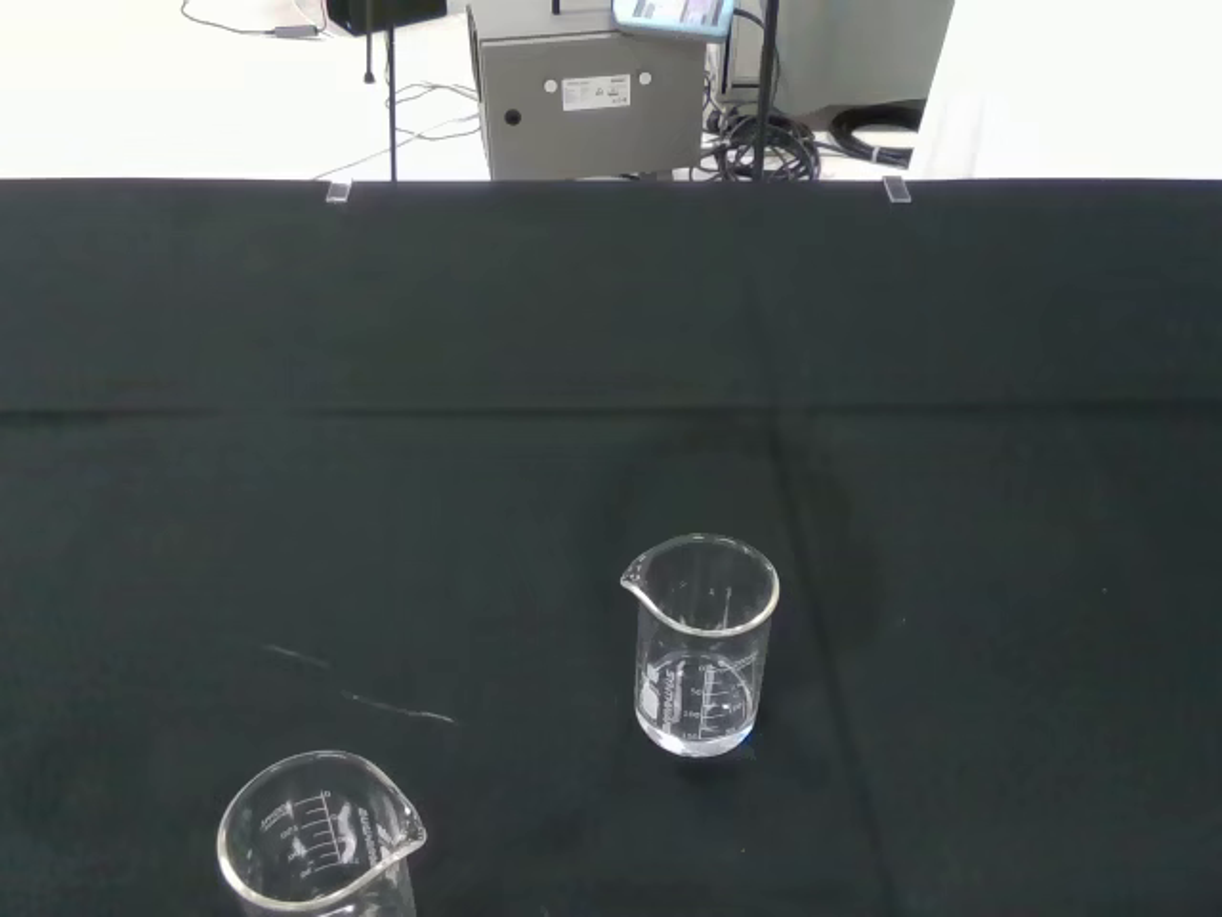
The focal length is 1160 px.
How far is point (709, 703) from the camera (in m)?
0.574
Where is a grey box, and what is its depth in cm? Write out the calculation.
Pixel: (583, 86)
Opposite edges: (478, 89), (703, 89)
Span in the image = 703 - 478 = 225 px
Real span: about 43.4 cm
Distance = focal length * real span / span in the image = 1160 * 43.4 / 225 = 223.8 cm
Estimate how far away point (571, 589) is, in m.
0.676
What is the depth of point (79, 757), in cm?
58.3
